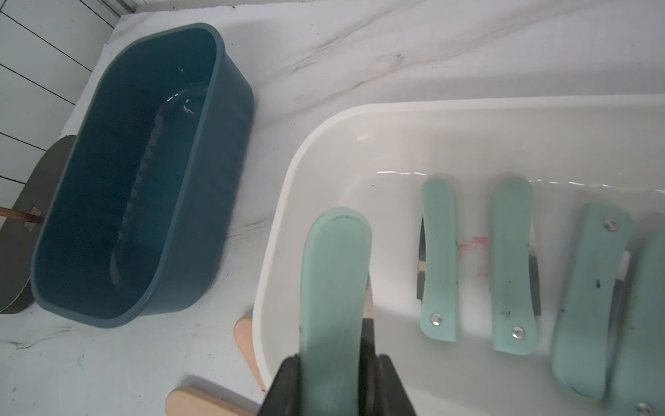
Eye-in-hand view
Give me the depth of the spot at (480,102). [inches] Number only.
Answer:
5.8
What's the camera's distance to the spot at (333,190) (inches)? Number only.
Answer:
8.5
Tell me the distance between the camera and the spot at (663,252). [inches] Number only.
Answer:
5.6
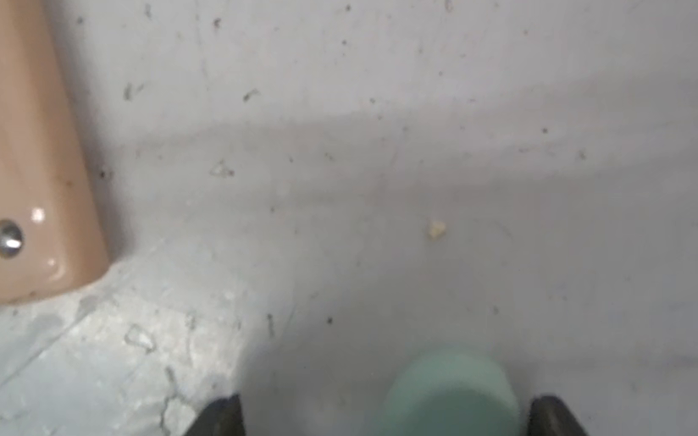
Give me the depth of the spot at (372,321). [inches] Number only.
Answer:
3.9
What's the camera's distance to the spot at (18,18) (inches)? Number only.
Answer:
3.4
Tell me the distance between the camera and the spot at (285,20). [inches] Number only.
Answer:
3.6
